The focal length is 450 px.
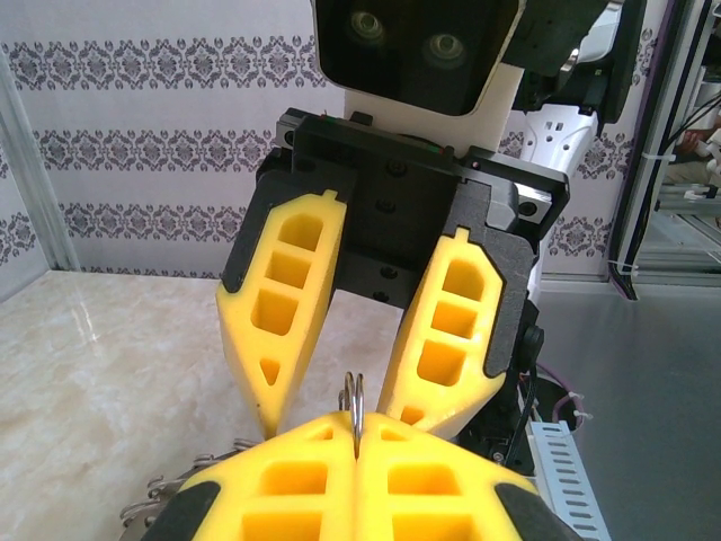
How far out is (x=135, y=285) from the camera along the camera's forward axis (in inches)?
29.86

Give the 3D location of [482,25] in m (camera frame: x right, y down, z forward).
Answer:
(0.028, -0.053, 0.094)

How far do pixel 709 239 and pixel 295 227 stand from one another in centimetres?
98.9

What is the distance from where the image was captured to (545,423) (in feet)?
1.57

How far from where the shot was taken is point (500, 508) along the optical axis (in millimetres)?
59

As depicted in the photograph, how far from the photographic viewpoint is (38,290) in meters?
0.75

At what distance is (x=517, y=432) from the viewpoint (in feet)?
1.36

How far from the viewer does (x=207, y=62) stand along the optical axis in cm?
67.1

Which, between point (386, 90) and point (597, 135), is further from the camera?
point (597, 135)

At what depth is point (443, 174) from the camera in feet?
0.44

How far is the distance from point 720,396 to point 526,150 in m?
0.37

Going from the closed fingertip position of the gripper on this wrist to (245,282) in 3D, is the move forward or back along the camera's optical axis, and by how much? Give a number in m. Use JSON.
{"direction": "forward", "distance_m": 0.021}

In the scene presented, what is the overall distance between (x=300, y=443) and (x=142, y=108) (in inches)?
30.94

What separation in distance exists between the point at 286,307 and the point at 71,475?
449mm

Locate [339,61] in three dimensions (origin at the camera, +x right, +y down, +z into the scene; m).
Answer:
(-0.004, -0.057, 0.117)

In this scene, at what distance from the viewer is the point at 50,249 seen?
850 mm

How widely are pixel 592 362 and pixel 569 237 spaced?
0.791 feet

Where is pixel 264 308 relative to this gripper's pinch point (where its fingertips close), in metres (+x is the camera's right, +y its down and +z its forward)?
(-0.024, -0.025, 0.024)

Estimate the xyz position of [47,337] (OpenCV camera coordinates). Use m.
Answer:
(-0.438, 0.091, 0.629)

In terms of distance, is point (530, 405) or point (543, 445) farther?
point (543, 445)

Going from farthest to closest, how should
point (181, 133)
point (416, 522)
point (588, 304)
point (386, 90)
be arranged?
point (181, 133)
point (588, 304)
point (386, 90)
point (416, 522)

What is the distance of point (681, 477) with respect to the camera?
1.358 ft

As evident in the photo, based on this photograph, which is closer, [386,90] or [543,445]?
[386,90]

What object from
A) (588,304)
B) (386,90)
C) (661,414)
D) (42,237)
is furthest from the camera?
(42,237)

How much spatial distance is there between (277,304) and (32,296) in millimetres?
803

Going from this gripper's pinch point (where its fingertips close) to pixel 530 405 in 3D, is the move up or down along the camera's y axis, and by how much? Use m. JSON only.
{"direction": "down", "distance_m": 0.091}

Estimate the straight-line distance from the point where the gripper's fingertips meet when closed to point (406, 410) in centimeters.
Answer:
1.6
